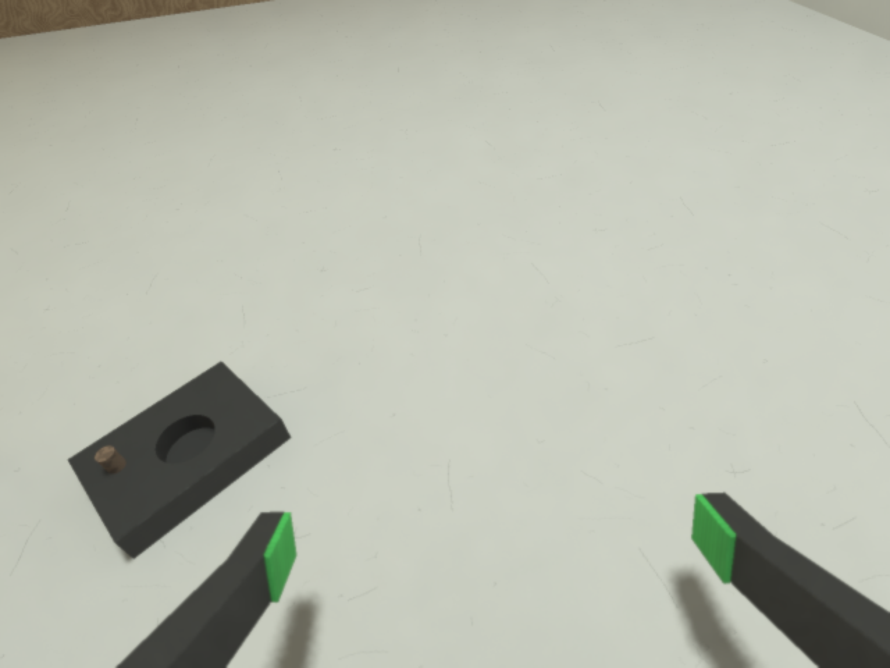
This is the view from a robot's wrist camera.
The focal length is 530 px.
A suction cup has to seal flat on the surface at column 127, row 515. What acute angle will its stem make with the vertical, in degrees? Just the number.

0

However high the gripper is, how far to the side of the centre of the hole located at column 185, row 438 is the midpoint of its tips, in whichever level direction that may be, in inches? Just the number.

5.2

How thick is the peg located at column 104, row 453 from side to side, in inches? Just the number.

0.3

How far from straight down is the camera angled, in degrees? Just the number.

46

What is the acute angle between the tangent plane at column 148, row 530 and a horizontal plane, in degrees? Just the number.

90

